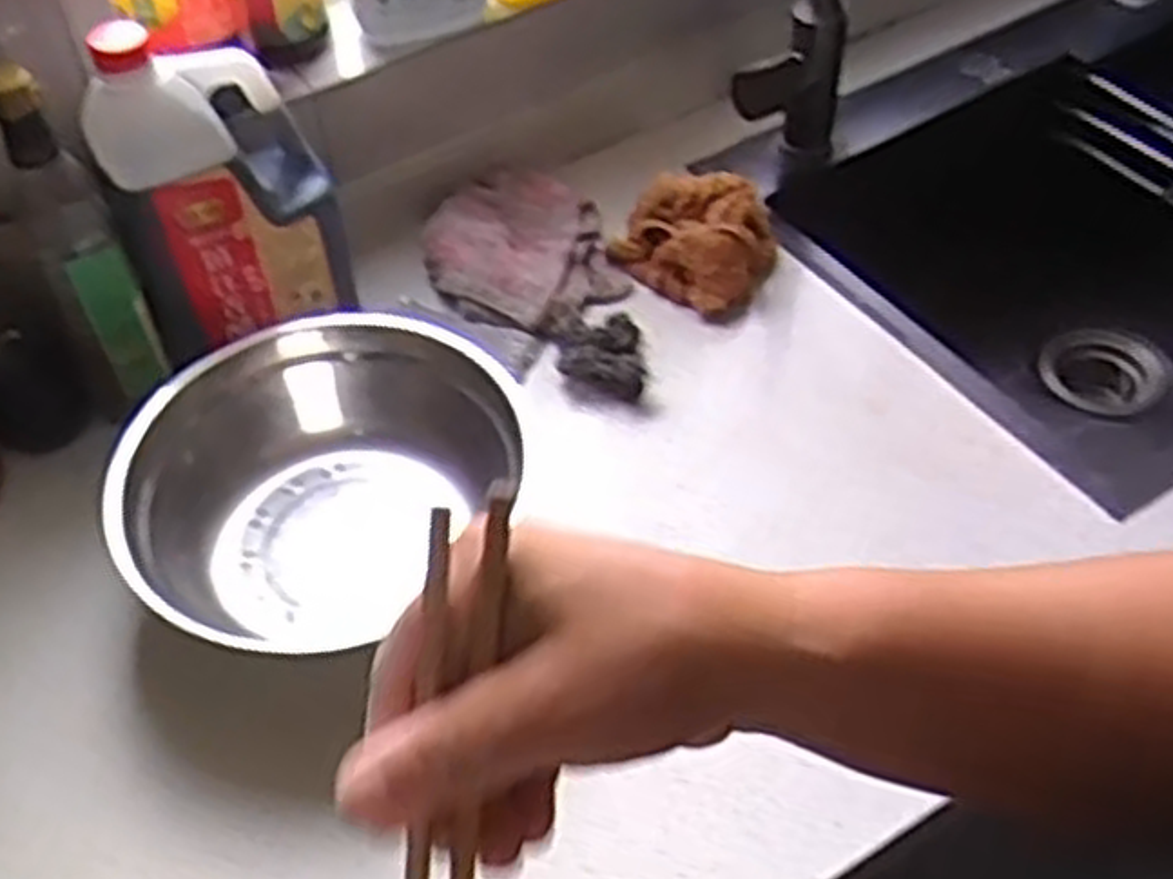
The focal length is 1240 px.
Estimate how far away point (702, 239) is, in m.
0.924
